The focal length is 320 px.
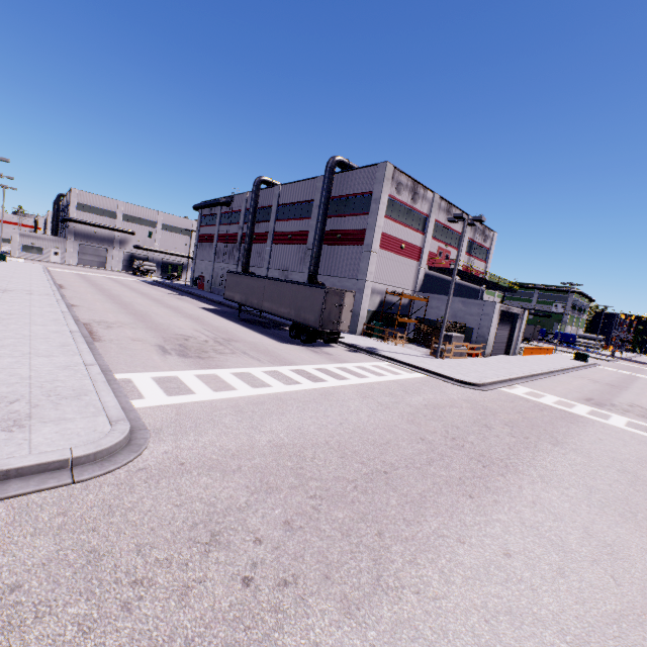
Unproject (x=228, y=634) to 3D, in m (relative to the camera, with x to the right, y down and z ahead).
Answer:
(-1.01, 3.33, 3.46)

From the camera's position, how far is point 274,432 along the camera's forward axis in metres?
8.27

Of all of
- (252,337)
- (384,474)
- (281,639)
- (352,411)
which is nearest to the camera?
(281,639)

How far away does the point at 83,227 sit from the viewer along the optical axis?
66.8m

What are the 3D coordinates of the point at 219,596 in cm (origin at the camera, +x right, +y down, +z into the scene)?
(-123, 325, 384)

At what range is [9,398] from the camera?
7.13 m

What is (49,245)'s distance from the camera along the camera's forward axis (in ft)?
209

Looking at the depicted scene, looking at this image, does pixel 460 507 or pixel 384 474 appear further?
pixel 384 474

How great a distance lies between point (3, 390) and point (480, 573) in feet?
33.8

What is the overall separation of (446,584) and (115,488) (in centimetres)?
529

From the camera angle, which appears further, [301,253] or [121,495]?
[301,253]

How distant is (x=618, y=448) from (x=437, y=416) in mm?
6454

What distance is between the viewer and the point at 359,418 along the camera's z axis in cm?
1019

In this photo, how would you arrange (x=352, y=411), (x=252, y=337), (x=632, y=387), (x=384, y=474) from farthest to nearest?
(x=632, y=387), (x=252, y=337), (x=352, y=411), (x=384, y=474)

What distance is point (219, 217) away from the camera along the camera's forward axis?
167 ft

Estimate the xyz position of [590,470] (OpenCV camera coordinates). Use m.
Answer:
(7.60, 4.18, 9.20)

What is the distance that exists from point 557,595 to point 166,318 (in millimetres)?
22886

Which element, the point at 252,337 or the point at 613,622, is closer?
the point at 613,622

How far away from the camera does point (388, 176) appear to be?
1086 inches

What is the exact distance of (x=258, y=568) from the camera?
4.30 m

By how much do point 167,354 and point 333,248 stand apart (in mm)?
21392

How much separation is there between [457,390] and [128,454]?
46.5 ft

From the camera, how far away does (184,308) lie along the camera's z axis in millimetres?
28922
